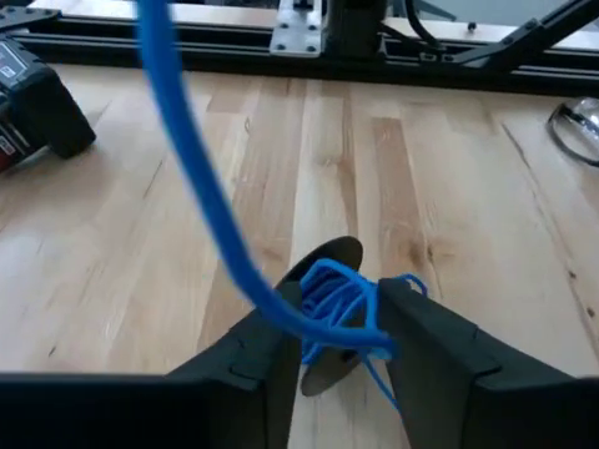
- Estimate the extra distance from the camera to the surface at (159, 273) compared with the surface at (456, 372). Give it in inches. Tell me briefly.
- 7.1 inches behind.
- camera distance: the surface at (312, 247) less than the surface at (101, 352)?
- No.
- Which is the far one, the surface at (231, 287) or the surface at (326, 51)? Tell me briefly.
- That would be the surface at (326, 51).
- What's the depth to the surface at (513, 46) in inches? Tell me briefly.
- Close to 14.8 inches.
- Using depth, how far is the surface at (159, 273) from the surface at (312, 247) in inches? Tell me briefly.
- Estimated: 3.8 inches.
